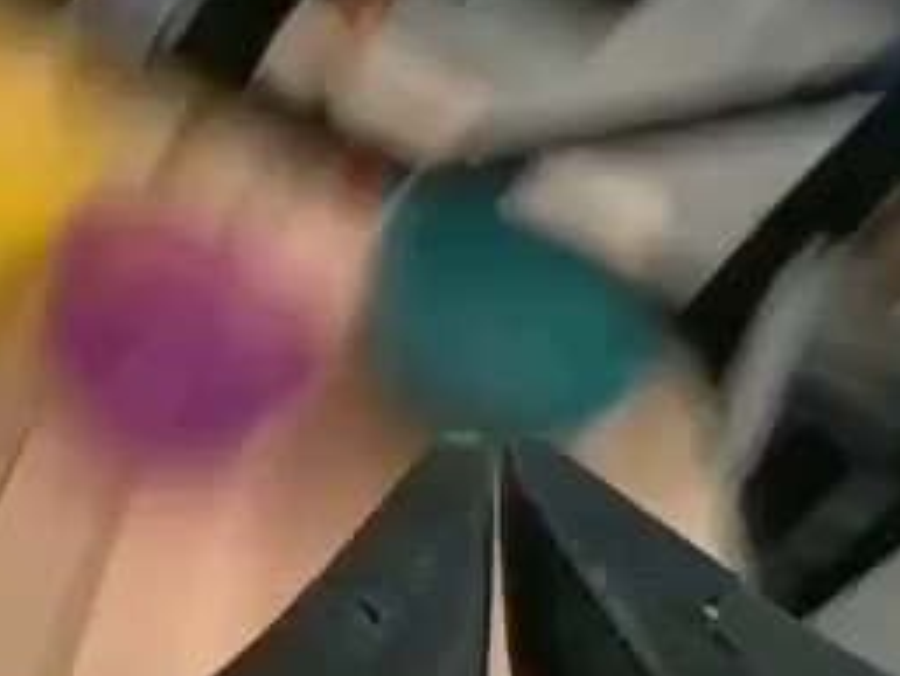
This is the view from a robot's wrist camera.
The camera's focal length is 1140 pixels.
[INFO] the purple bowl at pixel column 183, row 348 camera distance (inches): 19.7
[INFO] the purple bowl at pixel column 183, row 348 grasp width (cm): 11.3
